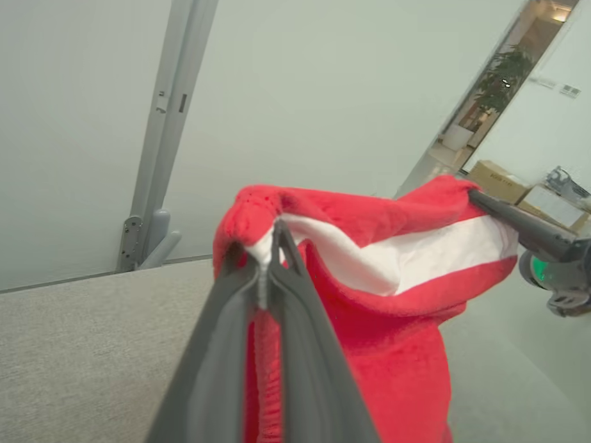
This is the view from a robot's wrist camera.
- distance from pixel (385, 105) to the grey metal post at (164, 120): 557 millimeters
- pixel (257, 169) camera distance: 668 millimeters
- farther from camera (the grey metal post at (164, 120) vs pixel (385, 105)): pixel (385, 105)
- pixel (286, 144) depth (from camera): 675 millimeters
